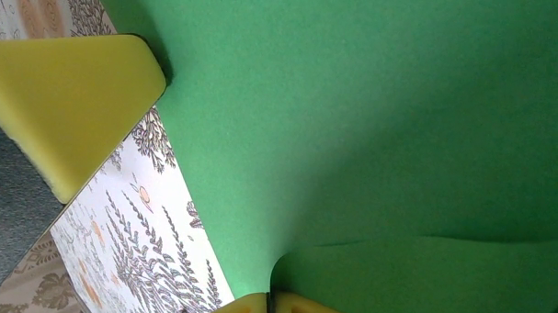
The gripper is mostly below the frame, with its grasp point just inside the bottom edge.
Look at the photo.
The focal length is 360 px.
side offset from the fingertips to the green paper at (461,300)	3 centimeters right
